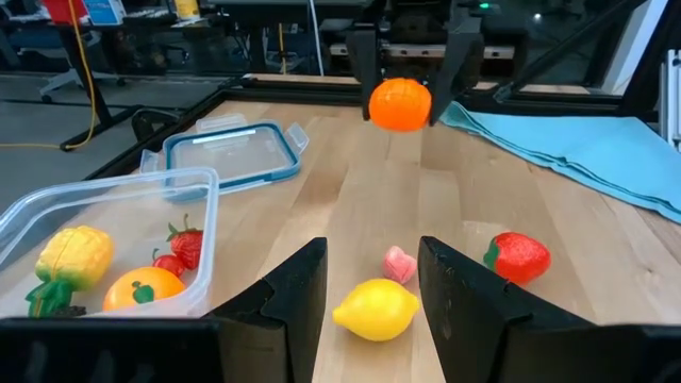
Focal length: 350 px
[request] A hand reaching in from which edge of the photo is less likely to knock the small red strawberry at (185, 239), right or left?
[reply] right
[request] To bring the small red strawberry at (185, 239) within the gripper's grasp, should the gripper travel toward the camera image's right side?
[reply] no
